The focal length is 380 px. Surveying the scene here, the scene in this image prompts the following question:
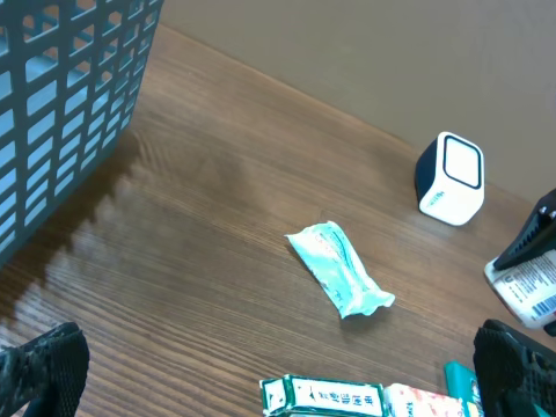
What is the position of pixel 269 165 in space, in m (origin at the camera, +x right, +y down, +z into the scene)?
(-0.012, -0.060, 0.524)

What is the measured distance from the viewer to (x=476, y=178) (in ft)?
1.891

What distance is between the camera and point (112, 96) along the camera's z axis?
0.332 m

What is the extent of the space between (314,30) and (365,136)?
0.654ft

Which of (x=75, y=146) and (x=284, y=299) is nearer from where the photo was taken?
(x=75, y=146)

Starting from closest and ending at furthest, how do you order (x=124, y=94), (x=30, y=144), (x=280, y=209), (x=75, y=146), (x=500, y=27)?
1. (x=30, y=144)
2. (x=75, y=146)
3. (x=124, y=94)
4. (x=280, y=209)
5. (x=500, y=27)

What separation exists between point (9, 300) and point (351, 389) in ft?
0.945

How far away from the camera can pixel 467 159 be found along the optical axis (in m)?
0.587

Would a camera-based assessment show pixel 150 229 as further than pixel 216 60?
No

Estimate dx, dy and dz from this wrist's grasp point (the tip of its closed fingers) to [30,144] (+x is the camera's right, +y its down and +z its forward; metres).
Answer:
(-0.155, -0.074, 0.140)

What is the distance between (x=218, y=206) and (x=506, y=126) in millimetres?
545

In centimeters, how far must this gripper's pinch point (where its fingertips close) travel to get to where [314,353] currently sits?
28.9

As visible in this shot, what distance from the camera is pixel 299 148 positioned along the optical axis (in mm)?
577

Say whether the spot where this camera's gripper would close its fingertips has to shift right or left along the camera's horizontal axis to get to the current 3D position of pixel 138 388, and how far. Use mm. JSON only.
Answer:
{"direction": "left", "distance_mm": 108}

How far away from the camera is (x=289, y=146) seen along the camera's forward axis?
56.9 centimetres

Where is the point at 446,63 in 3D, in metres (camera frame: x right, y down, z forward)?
(0.278, -0.240, 0.614)

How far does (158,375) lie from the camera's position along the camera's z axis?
0.299 m

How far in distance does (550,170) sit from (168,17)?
29.79 inches

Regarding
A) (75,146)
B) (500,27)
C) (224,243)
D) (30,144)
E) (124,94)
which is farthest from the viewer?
(500,27)

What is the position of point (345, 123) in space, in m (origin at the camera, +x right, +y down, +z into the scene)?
(0.123, -0.155, 0.682)

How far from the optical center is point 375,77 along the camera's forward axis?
654mm

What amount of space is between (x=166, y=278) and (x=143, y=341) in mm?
62

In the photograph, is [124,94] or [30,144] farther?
[124,94]

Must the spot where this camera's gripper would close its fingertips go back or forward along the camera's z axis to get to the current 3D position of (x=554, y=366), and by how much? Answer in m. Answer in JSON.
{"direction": "back", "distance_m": 0.024}

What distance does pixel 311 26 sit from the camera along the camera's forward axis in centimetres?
62.2

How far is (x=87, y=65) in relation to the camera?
0.921ft

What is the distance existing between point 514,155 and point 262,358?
62.4cm
